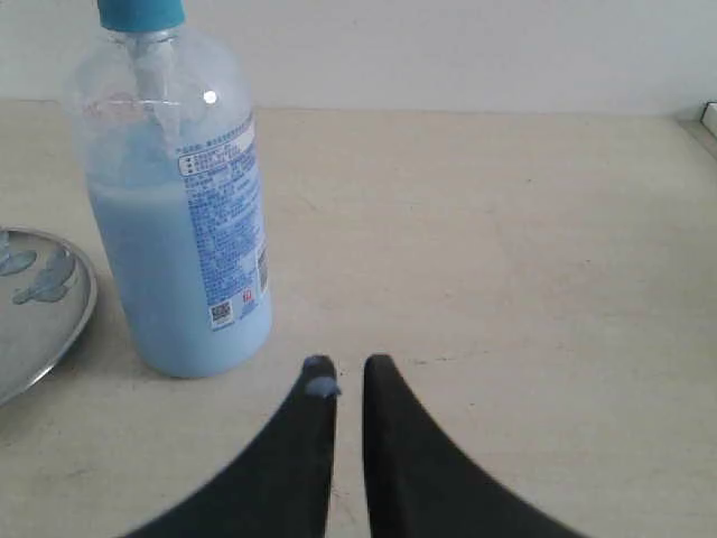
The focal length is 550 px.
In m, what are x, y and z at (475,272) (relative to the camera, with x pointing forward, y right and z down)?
(0.407, 0.087, 0.019)

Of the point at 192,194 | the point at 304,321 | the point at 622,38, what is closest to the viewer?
the point at 192,194

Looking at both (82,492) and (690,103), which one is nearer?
(82,492)

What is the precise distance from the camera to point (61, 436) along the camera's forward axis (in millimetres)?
298

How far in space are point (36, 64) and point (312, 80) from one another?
13.17 inches

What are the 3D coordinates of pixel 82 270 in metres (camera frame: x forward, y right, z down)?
(0.391, -0.193, 0.017)

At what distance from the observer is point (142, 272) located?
0.282 m

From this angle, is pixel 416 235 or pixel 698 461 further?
pixel 416 235

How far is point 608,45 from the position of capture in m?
0.604

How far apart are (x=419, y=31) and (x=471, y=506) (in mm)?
608

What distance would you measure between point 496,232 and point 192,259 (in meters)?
0.262

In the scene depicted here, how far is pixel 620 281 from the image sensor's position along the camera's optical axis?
1.308ft

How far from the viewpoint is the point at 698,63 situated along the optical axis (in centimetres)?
60.9

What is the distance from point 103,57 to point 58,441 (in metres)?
0.198

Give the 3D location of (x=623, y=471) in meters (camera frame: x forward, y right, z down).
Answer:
(0.281, 0.134, 0.113)

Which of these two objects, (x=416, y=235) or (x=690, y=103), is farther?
(x=690, y=103)

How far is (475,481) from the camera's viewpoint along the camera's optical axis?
7.0 centimetres

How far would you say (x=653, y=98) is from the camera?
634 millimetres

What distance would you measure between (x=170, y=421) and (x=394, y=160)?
0.334m

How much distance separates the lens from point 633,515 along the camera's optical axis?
26.3cm

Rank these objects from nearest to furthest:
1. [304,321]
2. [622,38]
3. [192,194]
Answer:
[192,194], [304,321], [622,38]

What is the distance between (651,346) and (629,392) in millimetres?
46

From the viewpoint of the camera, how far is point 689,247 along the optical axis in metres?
0.432
